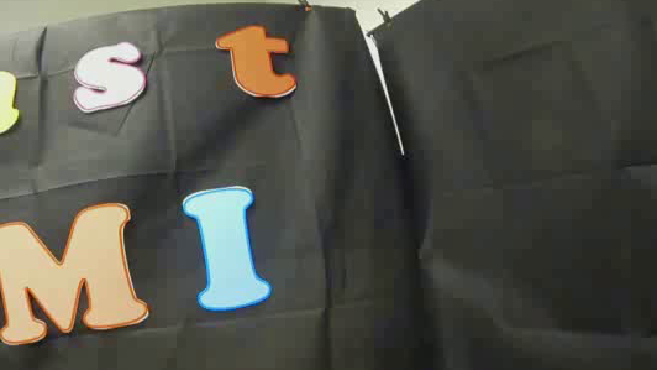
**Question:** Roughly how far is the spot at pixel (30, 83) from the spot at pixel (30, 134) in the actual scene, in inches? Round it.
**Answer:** 8

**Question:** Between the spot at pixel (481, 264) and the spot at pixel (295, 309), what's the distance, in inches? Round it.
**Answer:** 19

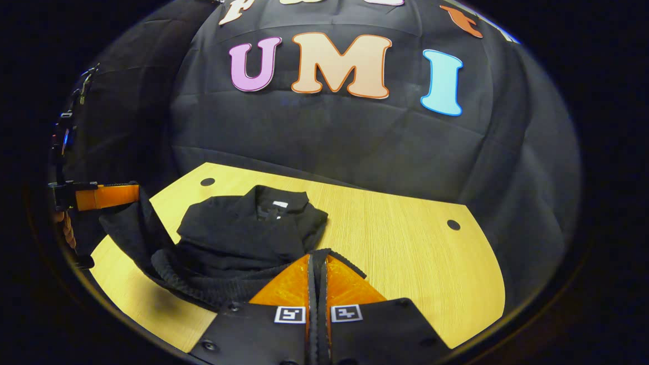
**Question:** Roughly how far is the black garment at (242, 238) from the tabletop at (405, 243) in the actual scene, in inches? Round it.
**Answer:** 14

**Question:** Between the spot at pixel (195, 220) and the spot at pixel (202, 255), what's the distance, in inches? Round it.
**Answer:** 4

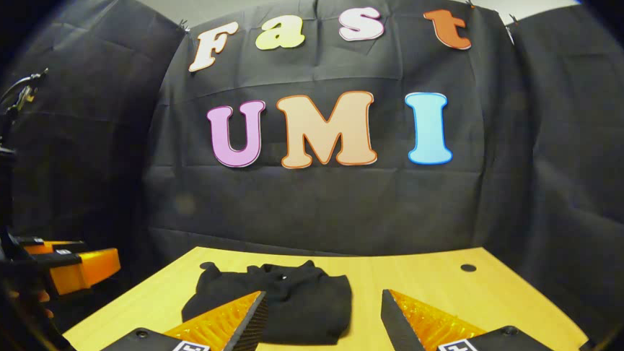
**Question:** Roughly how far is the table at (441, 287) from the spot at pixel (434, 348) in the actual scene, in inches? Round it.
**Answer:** 22

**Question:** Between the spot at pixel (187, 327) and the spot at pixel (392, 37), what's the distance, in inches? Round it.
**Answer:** 43

